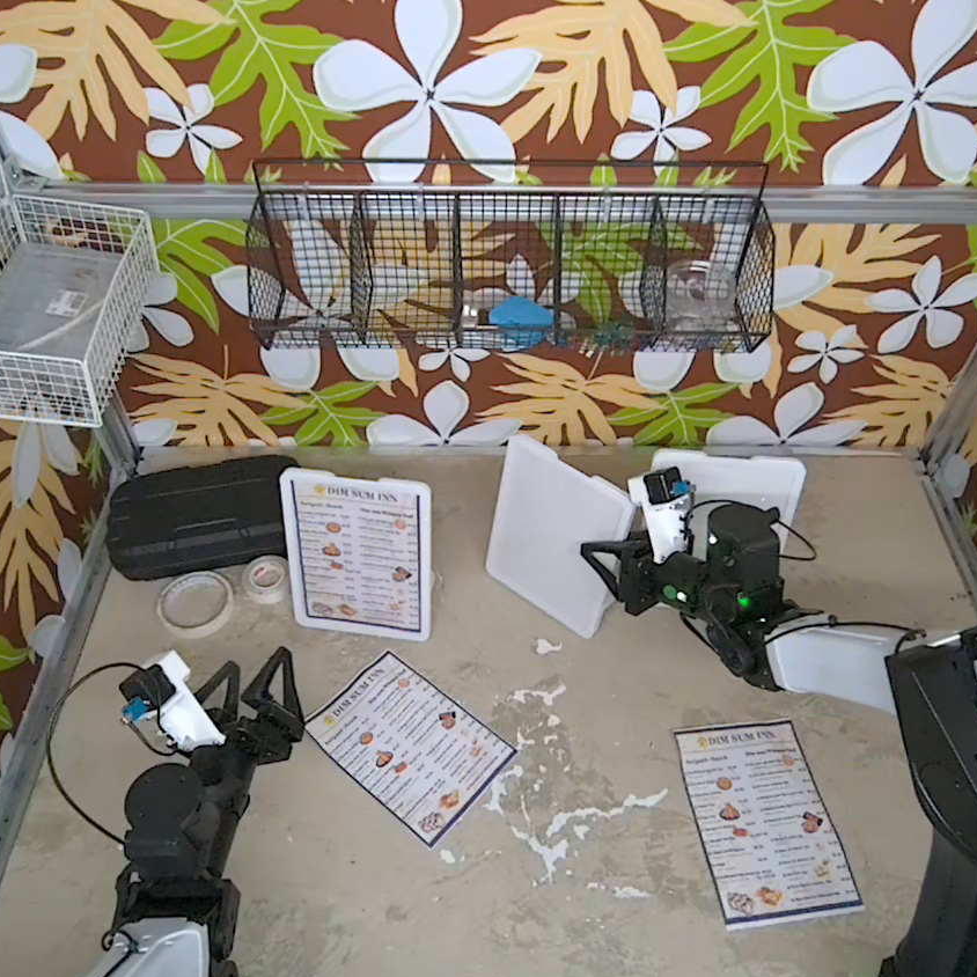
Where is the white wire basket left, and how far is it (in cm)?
(27, 307), 86.3 cm
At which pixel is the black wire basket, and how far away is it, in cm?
(364, 252), 98.5 cm
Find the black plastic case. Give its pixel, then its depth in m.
(166, 521), 1.068 m
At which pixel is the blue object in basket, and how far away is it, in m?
(521, 321), 0.958 m
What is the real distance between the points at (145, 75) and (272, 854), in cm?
81.3
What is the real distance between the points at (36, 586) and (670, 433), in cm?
87.8
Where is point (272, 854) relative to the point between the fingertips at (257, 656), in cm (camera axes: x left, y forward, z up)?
0.2, 6.5, -21.7
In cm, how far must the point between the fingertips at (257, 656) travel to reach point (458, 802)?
26.8
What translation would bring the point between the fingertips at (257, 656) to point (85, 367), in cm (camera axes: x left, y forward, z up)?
14.4, -5.0, 27.2
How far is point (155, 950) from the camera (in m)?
0.584
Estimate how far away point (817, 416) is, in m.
1.226
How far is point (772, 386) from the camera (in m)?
1.192
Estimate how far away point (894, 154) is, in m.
0.926
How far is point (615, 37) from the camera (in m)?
0.831
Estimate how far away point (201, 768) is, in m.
0.729
